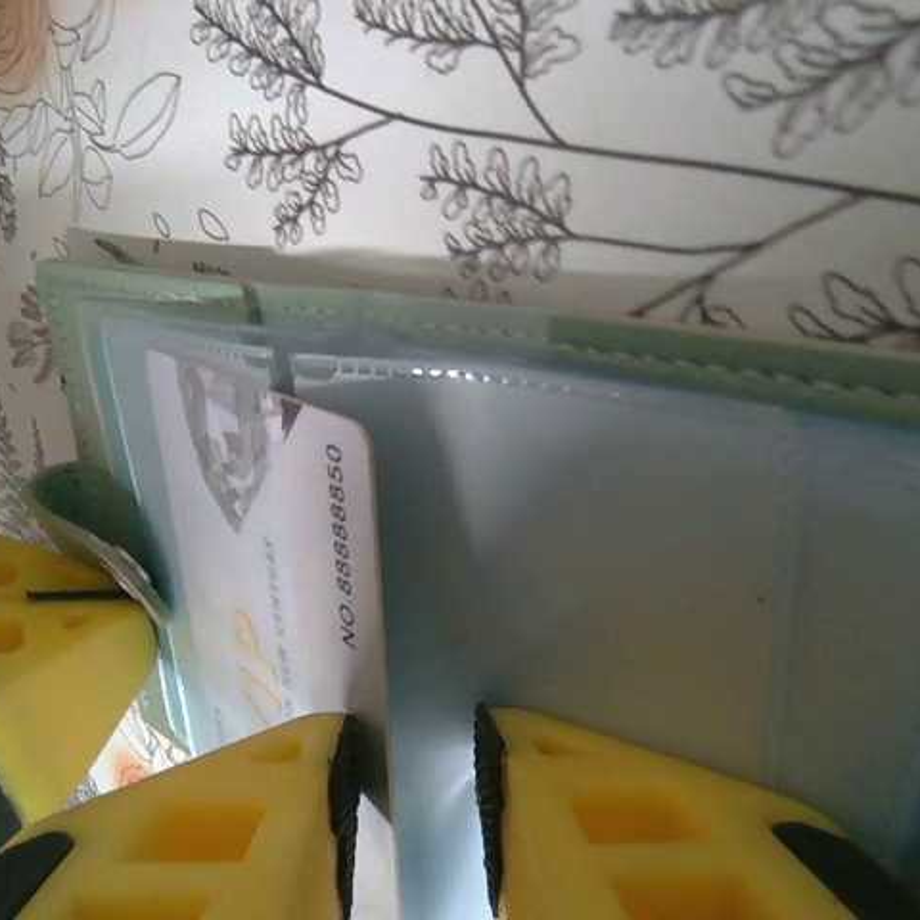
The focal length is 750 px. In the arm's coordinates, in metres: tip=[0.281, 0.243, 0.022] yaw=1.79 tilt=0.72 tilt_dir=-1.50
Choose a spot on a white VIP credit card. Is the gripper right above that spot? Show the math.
White VIP credit card: at (278, 518)
Going straight down, the gripper lands at: (419, 744)
Offset right in the picture ≈ -0.023 m
Offset up in the picture ≈ 0.025 m
Picture right, in the arm's axes = (cos(yaw), sin(yaw)) = (cos(1.79), sin(1.79)) = (-0.217, 0.976)
Picture up, in the arm's axes = (-sin(yaw), cos(yaw)) = (-0.976, -0.217)
Move = offset right * picture right + offset up * picture up = -0.023 * (-0.217, 0.976) + 0.025 * (-0.976, -0.217) = (-0.019, -0.028) m
Target = tip + move = (0.281, 0.243) + (-0.019, -0.028) = (0.262, 0.215) m
Length of the move = sqrt((-0.019)^2 + (-0.028)^2) = 0.034 m
Lined up (within 0.02 m)? 0.034 >= 0.02, so no
